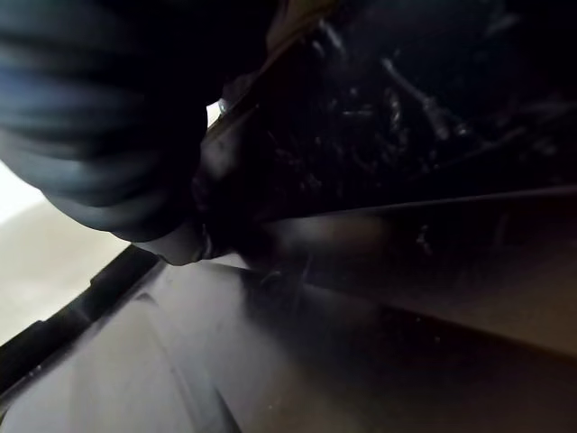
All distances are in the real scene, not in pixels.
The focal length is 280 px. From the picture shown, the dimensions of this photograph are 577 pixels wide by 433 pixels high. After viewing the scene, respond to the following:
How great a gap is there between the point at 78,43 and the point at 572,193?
80 millimetres

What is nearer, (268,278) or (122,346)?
(268,278)

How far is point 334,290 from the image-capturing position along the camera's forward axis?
63 millimetres

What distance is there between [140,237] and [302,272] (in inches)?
1.83

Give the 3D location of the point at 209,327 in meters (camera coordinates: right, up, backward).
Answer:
(-0.019, -0.029, -0.084)

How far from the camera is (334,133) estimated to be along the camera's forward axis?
7.4 centimetres

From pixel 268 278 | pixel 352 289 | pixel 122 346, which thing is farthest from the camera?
pixel 122 346

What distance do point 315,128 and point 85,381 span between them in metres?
0.12

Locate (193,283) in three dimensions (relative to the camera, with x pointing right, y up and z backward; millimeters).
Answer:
(-31, -20, -108)

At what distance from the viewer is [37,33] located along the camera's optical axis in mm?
39

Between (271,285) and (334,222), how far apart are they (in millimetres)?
25

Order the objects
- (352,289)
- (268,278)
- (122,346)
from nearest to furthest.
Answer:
(352,289) < (268,278) < (122,346)

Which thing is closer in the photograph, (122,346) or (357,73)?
(357,73)

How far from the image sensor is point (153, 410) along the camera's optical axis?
0.07 meters

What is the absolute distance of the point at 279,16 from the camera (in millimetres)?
67

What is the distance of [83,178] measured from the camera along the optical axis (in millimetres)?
58

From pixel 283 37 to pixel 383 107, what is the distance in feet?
0.10

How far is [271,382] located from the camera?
58 millimetres

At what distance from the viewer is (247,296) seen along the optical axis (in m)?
0.08

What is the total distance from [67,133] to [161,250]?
0.05 metres

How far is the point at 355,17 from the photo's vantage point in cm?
6.0

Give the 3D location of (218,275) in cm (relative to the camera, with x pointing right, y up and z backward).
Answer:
(-2.0, -1.6, -10.2)

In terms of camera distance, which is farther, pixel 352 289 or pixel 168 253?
pixel 168 253
